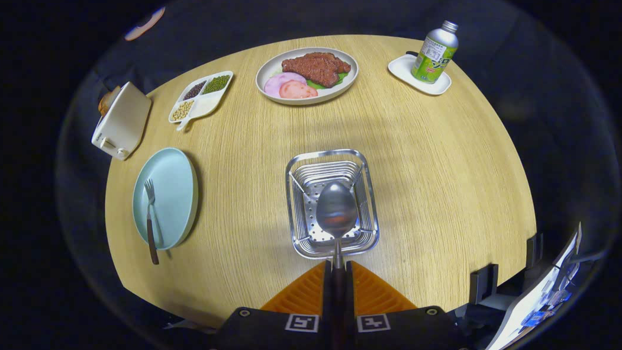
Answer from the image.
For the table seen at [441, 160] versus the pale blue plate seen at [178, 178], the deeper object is the pale blue plate.
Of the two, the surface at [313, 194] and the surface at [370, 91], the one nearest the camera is the surface at [313, 194].
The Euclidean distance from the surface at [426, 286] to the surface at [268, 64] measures 57 centimeters.
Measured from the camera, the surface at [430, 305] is 19 centimeters away.
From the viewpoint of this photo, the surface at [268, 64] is 36 centimeters away.
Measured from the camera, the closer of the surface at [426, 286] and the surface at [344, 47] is the surface at [426, 286].
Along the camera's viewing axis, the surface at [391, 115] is 30 centimeters out.
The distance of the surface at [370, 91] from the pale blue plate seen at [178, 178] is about 40 centimeters.
